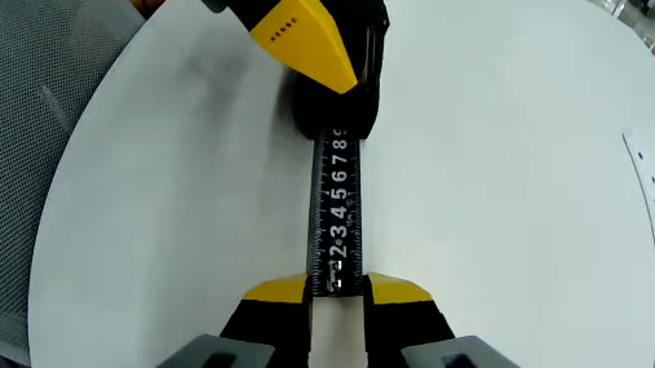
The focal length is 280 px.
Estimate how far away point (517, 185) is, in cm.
15.3
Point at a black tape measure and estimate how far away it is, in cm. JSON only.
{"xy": [336, 255], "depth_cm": 11.7}
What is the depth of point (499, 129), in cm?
17.7
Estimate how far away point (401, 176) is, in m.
0.160
